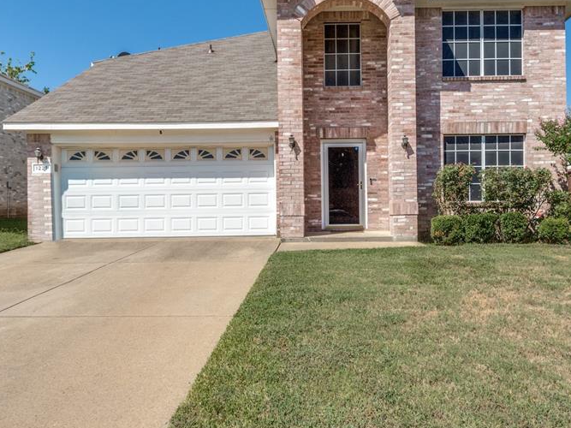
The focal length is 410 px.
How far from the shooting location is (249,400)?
9.11 feet

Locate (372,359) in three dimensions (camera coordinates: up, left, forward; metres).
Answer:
(-1.16, -0.70, 3.28)

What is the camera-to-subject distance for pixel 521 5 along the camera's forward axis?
9982 millimetres

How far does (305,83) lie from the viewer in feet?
35.5

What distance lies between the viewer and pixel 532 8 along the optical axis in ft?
32.9

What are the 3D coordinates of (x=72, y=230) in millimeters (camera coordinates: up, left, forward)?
(-423, 5510, 11352)

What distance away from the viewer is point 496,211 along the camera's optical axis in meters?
9.45

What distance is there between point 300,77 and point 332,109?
1326 millimetres

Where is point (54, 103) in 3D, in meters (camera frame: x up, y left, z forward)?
(3.00, 6.17, 11.69)

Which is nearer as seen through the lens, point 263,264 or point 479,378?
point 479,378

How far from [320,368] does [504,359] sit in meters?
1.48

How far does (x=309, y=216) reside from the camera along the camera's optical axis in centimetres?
1084

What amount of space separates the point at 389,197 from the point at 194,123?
5266 millimetres

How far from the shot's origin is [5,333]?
14.7 feet

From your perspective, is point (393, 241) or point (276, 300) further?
point (393, 241)

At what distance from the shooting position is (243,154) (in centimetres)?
1093

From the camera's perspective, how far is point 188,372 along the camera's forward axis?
338cm

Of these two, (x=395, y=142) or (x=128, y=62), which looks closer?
(x=395, y=142)

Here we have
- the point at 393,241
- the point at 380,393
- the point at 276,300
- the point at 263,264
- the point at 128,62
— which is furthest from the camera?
the point at 128,62

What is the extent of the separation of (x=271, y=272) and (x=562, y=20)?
32.9 feet

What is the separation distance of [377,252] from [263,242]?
295 centimetres

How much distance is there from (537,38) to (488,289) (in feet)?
27.3

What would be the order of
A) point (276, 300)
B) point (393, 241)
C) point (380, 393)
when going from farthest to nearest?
point (393, 241), point (276, 300), point (380, 393)
